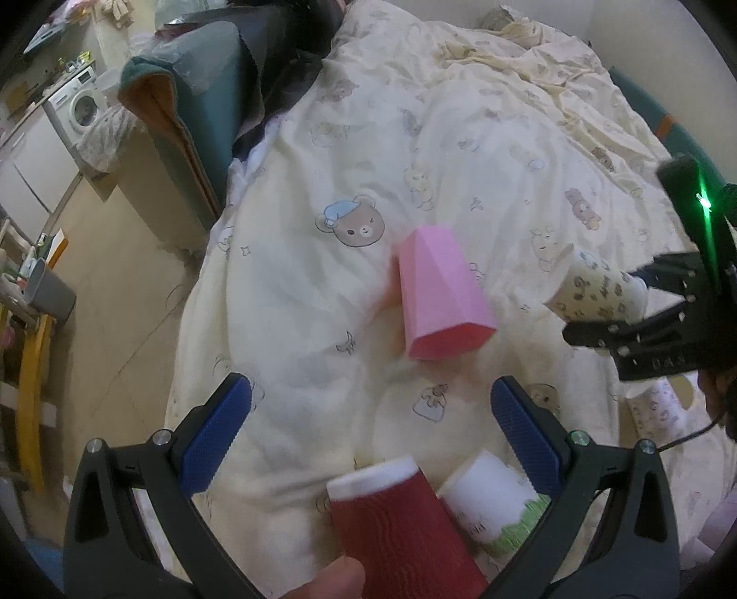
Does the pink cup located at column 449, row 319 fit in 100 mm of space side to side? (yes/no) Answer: yes
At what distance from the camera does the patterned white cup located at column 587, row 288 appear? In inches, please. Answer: ~5.8 in
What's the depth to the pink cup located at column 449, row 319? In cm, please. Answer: ~17.0 cm
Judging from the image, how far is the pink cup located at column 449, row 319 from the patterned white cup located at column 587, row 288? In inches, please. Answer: ~3.9 in
